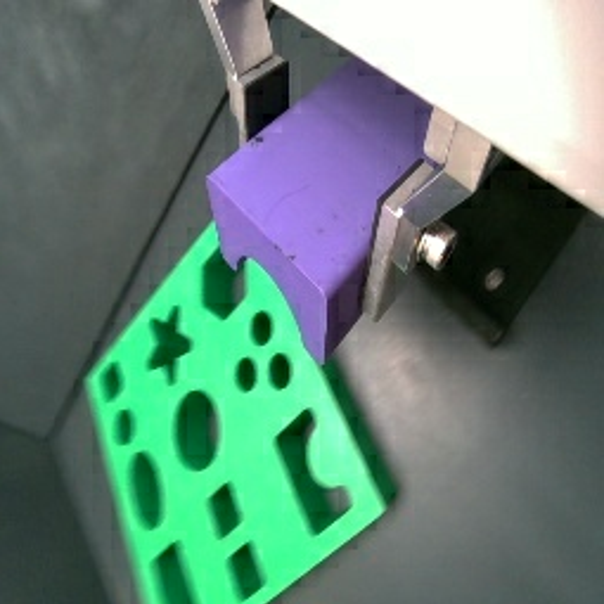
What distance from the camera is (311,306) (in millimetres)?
129

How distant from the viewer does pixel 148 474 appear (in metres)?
0.368

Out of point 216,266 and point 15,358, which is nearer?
point 216,266

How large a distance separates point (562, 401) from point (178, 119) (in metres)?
0.400

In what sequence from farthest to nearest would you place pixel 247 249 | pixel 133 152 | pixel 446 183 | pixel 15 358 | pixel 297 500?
pixel 15 358, pixel 133 152, pixel 297 500, pixel 247 249, pixel 446 183

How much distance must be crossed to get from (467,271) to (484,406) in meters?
0.077

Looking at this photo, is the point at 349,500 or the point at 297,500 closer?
the point at 297,500

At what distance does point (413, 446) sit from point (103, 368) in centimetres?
31.1

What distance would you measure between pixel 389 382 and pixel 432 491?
69mm

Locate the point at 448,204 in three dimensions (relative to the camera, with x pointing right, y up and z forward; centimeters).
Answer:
(4.1, 2.1, 10.5)

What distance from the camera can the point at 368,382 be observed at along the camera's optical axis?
0.314m

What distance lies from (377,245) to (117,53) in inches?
14.59

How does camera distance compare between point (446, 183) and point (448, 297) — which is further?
point (448, 297)

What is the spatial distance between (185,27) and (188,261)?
18.6 centimetres

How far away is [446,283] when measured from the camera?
24.2 cm

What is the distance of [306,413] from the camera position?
11.69 inches

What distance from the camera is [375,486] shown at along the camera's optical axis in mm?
257

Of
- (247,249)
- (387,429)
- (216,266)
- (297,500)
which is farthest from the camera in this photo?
(216,266)

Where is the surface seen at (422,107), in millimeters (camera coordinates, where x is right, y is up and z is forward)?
(52, 63, 160)

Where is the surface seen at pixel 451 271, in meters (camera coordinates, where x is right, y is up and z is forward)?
(0.115, 0.018, 0.289)

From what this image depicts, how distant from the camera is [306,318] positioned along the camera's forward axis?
0.447 ft

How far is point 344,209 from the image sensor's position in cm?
13.4

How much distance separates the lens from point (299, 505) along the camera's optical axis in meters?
0.277
